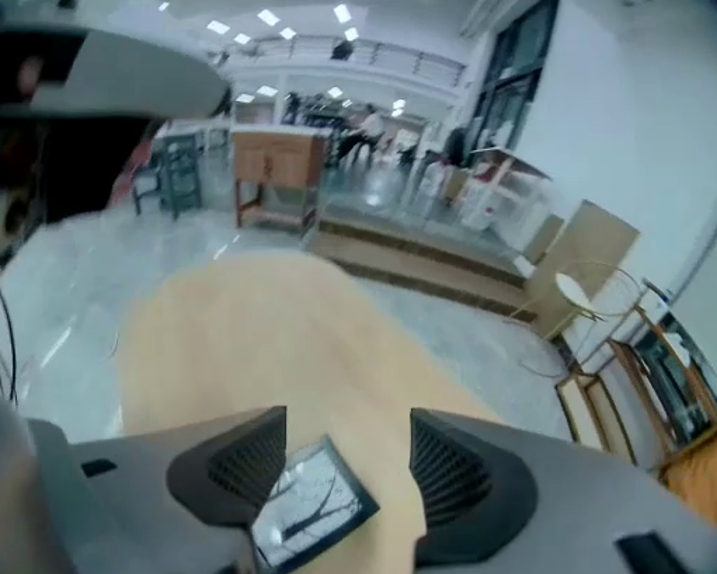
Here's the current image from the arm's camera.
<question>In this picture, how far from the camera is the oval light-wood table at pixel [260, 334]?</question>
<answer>1.1 feet</answer>
